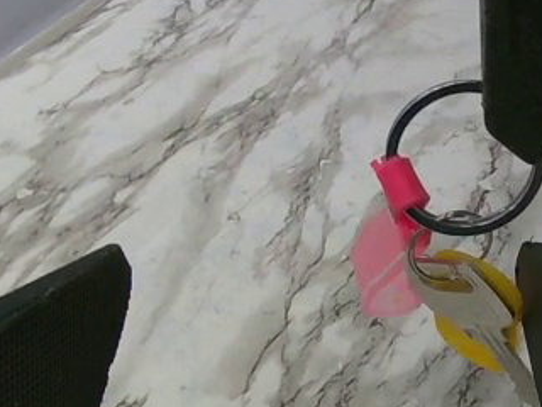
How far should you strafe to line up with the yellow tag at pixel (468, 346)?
It's 3.4cm right.
